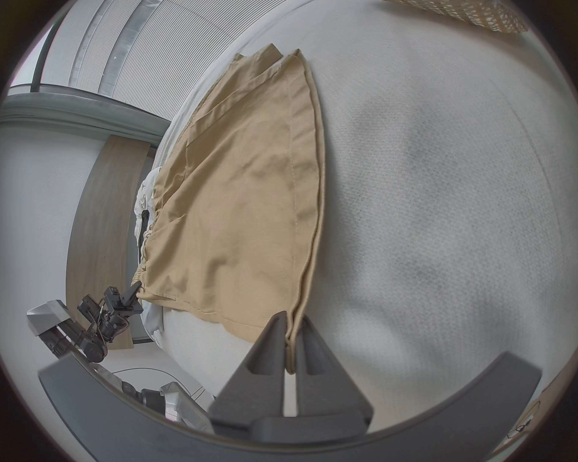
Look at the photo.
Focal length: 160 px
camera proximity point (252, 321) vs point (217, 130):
Point (252, 321).
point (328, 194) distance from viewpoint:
89 mm.
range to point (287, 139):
109 mm.
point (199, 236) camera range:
184 mm.
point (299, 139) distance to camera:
98 mm.
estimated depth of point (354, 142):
79 mm.
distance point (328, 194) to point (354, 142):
34 mm.
